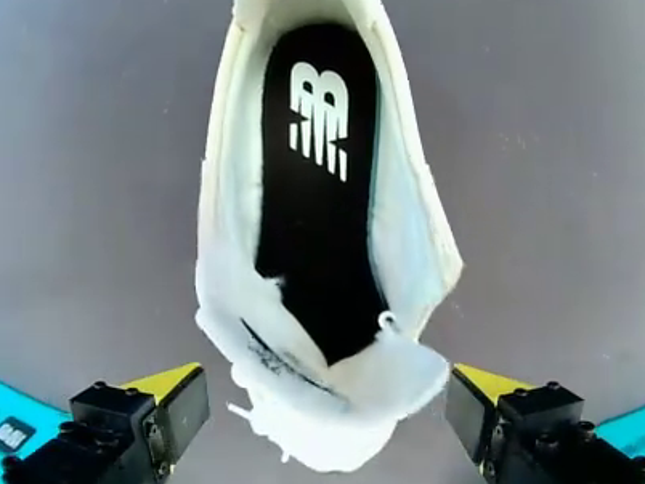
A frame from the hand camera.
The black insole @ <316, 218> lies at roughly 174 millimeters from the camera.
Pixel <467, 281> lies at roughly 216 millimeters from the camera.
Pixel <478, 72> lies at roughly 188 millimeters from the camera.
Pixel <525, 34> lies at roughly 179 millimeters from the camera.
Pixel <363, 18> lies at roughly 97 millimeters from the camera.
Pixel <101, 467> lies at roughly 44 millimeters from the camera.
